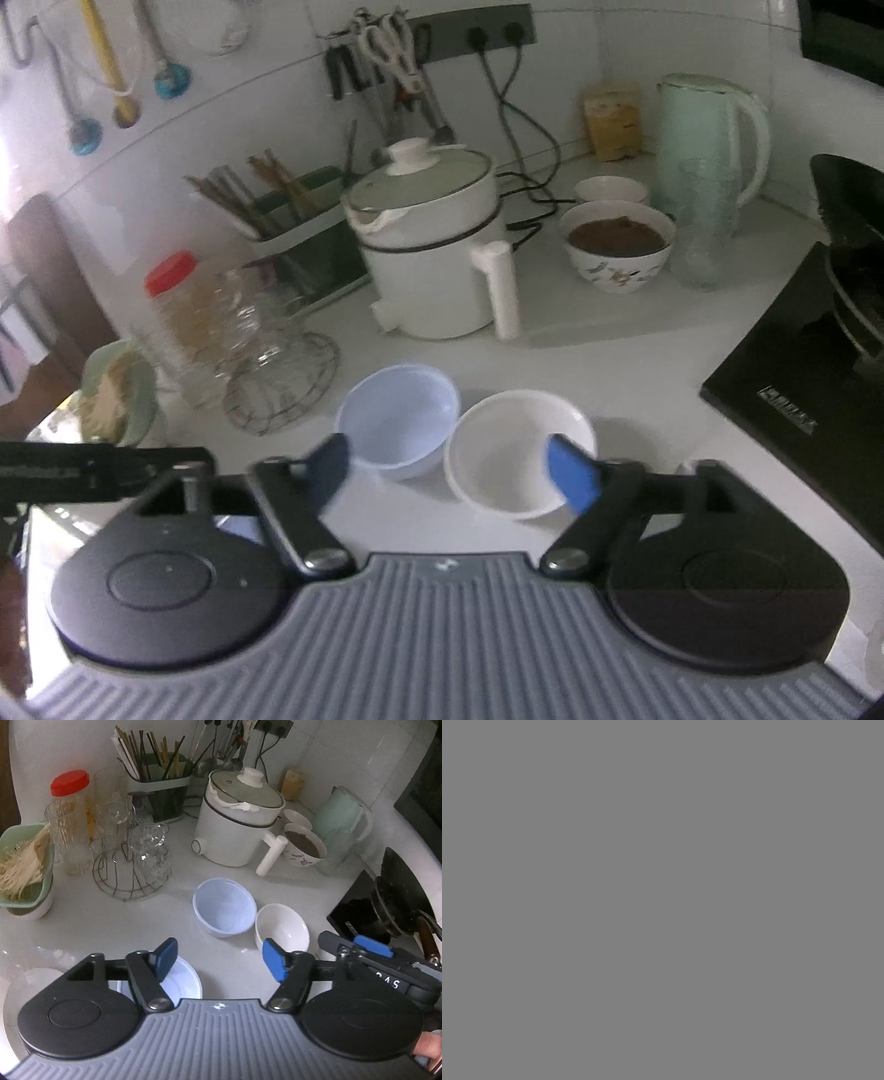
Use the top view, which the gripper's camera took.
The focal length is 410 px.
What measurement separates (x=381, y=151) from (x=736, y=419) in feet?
1.78

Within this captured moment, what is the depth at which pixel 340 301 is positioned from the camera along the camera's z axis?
600 millimetres

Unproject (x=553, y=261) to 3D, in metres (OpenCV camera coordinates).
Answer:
(0.148, -0.117, 0.562)

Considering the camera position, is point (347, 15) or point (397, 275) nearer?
point (397, 275)

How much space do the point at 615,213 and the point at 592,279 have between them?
129 mm

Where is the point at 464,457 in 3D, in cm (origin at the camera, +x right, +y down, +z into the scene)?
(1.2, 9.5, 33.0)

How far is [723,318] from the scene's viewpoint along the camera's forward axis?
0.41 meters

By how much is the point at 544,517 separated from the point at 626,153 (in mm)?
827

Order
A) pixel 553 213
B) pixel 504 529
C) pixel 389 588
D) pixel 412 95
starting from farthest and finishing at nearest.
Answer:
1. pixel 553 213
2. pixel 412 95
3. pixel 504 529
4. pixel 389 588

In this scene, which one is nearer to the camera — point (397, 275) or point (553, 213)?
point (397, 275)

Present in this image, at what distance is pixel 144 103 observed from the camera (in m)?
0.39

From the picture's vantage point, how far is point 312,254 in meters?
0.55

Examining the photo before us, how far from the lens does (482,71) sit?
0.62 meters

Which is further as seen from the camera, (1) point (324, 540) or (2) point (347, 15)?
(2) point (347, 15)

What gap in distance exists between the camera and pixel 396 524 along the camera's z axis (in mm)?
329

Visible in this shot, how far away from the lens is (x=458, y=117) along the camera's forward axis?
650 millimetres

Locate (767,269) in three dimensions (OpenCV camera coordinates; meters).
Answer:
(0.457, -0.106, 0.453)

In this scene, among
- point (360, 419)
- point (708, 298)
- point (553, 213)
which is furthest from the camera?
point (553, 213)

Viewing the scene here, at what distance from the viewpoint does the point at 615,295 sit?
0.48m

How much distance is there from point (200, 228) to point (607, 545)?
65.2 centimetres

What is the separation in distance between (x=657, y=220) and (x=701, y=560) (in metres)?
0.52

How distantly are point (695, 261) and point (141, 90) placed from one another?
2.602 feet

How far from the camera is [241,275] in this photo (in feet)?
1.57
